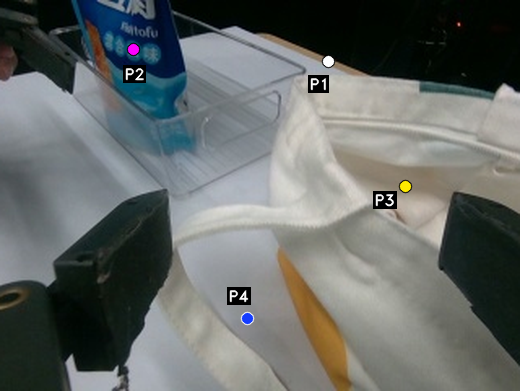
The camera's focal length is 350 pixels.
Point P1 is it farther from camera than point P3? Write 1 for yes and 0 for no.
1
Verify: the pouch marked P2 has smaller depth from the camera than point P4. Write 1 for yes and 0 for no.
0
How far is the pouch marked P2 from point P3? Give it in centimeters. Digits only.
23.2
